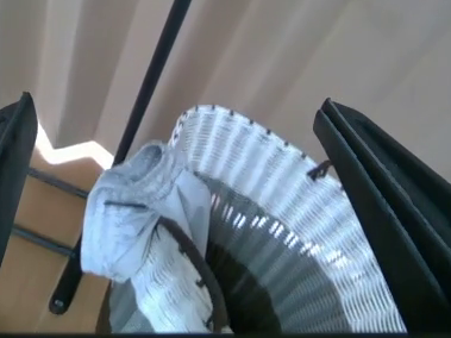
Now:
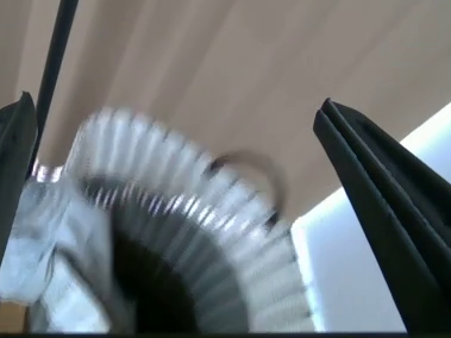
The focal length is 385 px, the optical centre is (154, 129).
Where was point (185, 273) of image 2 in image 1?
[272, 289]
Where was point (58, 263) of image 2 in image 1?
[161, 238]
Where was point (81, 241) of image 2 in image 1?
[187, 218]
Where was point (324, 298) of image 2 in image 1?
out of view
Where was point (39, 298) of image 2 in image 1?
[133, 278]
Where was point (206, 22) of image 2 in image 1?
[316, 20]
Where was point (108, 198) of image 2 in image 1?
hidden
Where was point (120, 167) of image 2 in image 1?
[213, 166]
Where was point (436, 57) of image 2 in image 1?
out of view
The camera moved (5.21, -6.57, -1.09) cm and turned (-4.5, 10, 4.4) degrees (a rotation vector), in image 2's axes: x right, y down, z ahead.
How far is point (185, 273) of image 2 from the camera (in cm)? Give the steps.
In image 1: (272, 289)
Lens distortion: small
Corrected for the turn = (272, 289) rotated by (4.5, -10, -4.4) degrees = (209, 243)
Shift in y = 243 − 273 = -30 px
Pixels from centre = 243 − 129 = 114 px
Depth = (focal length × move down − pixels from centre × move ahead) / shift = (385 × (-6.57) − 114 × (-1.09)) / (-30) = (-2529.45 − (-124.26)) / (-30) = -2405.19 / (-30) = 80.2 cm
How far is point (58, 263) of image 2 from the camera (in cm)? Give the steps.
In image 1: (161, 238)
Lens distortion: small
Corrected for the turn = (161, 238) rotated by (4.5, -10, -4.4) degrees = (101, 209)
Shift in y = 209 − 263 = -54 px
Pixels from centre = 209 − 129 = 80 px
Depth = (focal length × move down − pixels from centre × move ahead) / shift = (385 × (-6.57) − 80 × (-1.09)) / (-54) = (-2529.45 − (-87.2)) / (-54) = -2442.25 / (-54) = 45.2 cm
